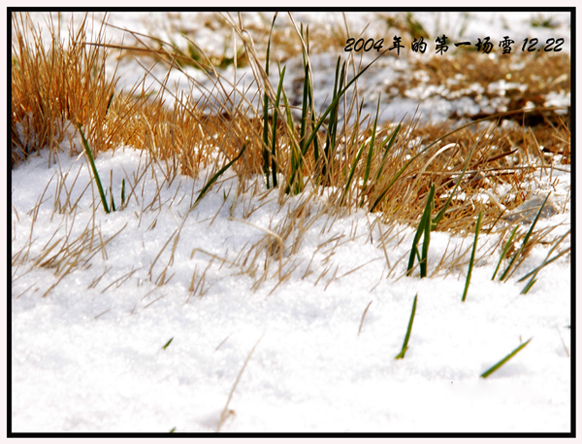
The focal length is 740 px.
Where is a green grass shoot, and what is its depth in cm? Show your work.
Location: (267, 111)
Edges: (267, 187), (274, 16)
Apparent size = √((274 - 267)² + (187 - 16)²) = 171 px
True size ≈ 15.0 cm
Distance from the camera = focal length × true size / apparent size = 740 × 15.0 / 171 = 64.9 cm
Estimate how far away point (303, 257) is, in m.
0.609
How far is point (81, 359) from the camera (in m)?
0.524
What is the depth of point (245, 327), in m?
0.551
